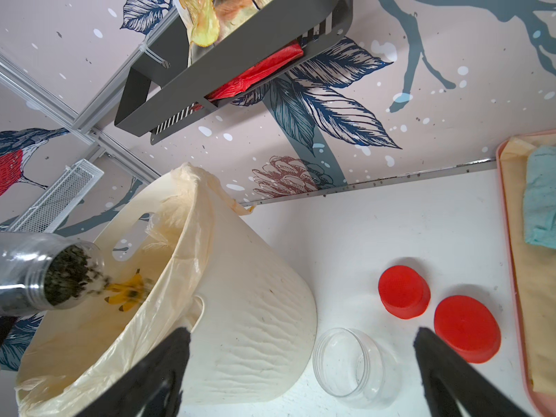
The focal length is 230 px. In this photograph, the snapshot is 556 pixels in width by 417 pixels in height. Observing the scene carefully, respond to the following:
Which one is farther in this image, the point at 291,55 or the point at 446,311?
the point at 446,311

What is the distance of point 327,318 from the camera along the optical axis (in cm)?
40.8

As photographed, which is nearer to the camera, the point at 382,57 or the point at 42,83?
the point at 382,57

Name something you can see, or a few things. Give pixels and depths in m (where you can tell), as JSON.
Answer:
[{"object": "bin", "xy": [253, 307], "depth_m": 0.286}, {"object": "tipped jar", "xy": [18, 275]}]

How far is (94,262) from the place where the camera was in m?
0.279

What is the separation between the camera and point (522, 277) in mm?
267

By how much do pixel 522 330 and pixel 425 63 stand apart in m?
0.353

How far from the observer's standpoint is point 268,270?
0.327 meters

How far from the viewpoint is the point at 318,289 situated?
1.474 ft

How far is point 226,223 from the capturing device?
0.280 metres

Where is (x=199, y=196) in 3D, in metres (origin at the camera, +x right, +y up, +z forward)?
(-0.081, 0.012, 0.256)

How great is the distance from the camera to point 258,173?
0.677 meters

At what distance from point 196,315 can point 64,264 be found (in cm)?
13.9

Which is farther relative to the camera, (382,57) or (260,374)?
(382,57)

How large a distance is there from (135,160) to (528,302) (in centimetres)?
98.0

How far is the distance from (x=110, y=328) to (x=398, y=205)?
0.507m

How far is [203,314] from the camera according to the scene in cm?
23.4

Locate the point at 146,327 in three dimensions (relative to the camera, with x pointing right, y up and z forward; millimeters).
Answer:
(-103, -88, 199)
